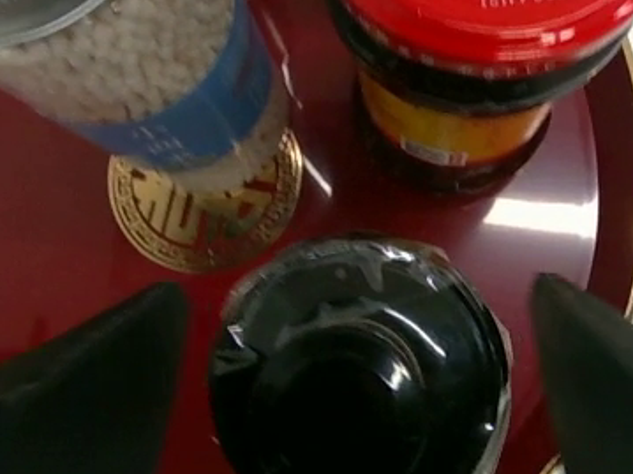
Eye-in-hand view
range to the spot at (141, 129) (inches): 6.6
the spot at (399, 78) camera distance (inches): 5.1
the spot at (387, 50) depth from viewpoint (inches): 4.8
